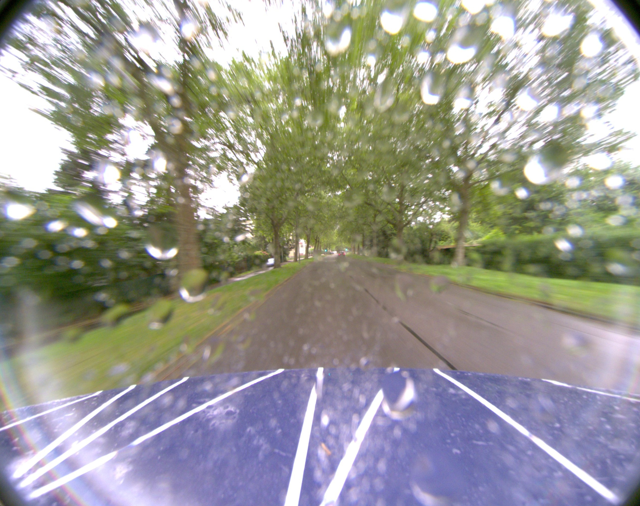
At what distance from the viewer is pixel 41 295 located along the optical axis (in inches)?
297

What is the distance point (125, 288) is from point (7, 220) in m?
5.31

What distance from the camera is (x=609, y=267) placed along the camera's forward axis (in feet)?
34.8

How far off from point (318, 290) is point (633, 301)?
27.7ft

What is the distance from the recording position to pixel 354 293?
336 inches

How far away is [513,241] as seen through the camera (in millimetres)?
16895

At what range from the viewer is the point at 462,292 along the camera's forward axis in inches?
325

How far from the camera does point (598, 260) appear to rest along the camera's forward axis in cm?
1093

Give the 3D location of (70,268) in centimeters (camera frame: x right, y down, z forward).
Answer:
(-989, 51, 884)

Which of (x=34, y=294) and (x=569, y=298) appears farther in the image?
(x=34, y=294)

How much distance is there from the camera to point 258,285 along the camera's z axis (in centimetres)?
1060

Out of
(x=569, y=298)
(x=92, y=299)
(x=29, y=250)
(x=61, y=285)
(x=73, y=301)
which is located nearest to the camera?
(x=569, y=298)

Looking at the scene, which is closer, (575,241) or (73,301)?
(73,301)

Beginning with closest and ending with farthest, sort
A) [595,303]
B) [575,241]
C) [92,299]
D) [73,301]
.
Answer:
[595,303], [73,301], [92,299], [575,241]

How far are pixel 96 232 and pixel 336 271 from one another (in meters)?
13.9

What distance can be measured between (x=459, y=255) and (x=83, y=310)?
69.0ft

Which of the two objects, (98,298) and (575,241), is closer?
(98,298)

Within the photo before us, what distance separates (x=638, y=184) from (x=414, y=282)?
69692 mm

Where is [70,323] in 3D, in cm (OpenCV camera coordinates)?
(-1060, 288, 951)

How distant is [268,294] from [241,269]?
22.4 meters

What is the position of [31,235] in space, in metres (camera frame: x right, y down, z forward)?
(-9.65, -0.67, 7.48)

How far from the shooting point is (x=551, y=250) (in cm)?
1331

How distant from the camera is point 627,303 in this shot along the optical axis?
5.09m
